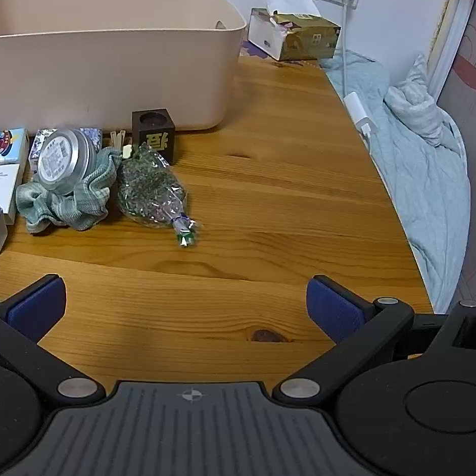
- Guess how far the beige bin at x=86, y=55 is from the lens. [millimetres] Just the number.
= 302
- Guess how far the round tin at x=66, y=158 is from the lens. [millimetres] Just the number.
= 277
- Guess how far the green cloth at x=83, y=208 is from the lens. [millimetres] Just the number.
= 267
- Guess how far the tissue box at x=288, y=37 is from the lens. [millimetres] Just the number.
= 563
- check: width of the round tin at x=66, y=158 < 37 mm?
= no
- Estimate, in the real 3D scene, the distance from the round tin at x=66, y=158 to the green cloth at x=83, y=208. [millimetres] Just the number.
= 42
